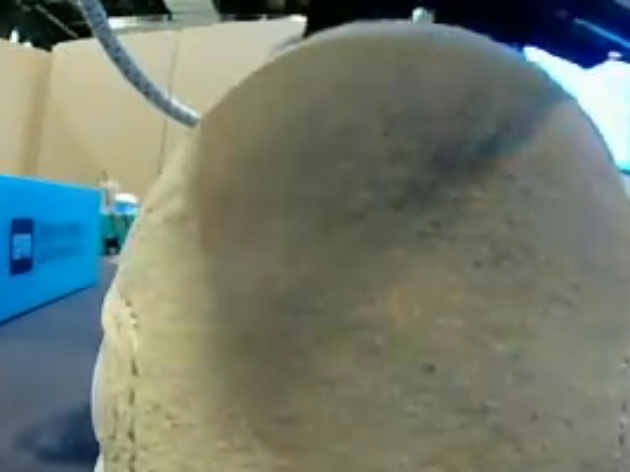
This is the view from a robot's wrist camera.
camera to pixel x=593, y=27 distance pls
96 millimeters
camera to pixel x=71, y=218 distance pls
586 millimeters
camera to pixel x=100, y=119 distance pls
2462 millimeters
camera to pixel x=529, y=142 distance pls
57 millimeters
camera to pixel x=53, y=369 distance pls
297 millimeters
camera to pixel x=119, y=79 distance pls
2457 millimeters
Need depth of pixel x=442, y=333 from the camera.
51 millimeters
